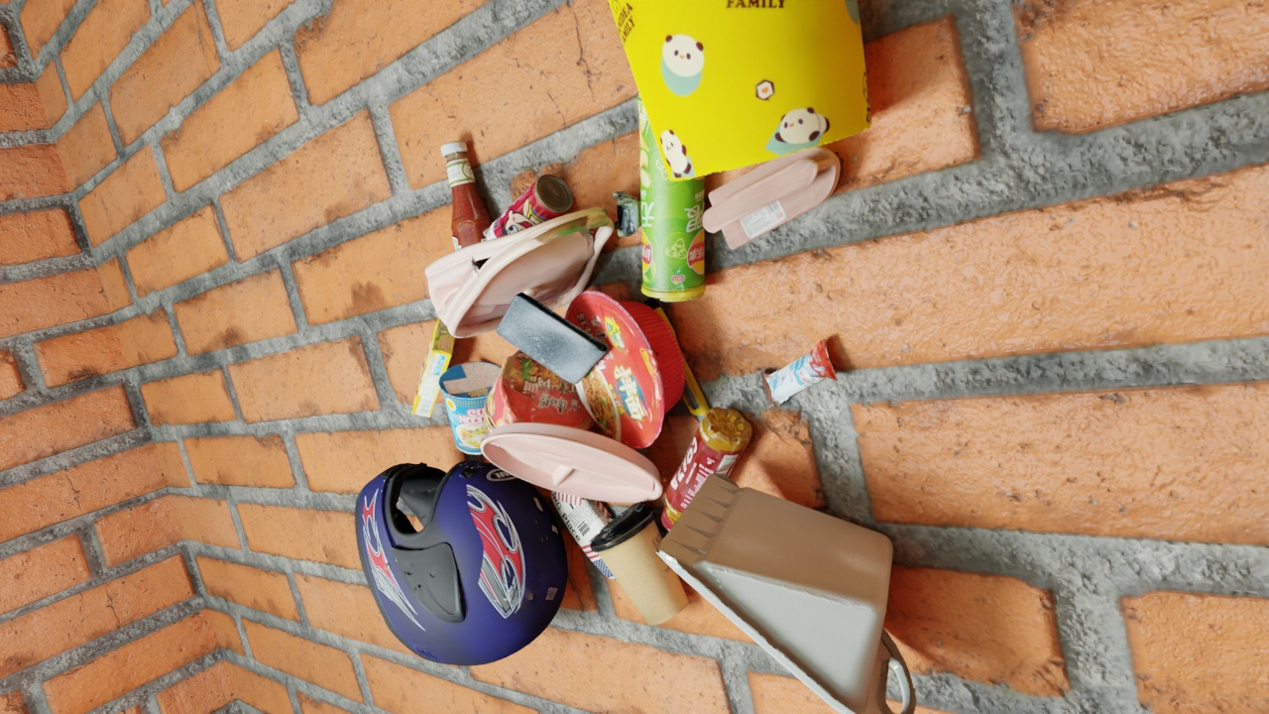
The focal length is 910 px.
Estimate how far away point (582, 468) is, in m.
1.11
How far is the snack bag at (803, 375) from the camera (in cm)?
94.3
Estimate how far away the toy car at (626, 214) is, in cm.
101.1
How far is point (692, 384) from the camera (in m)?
1.05
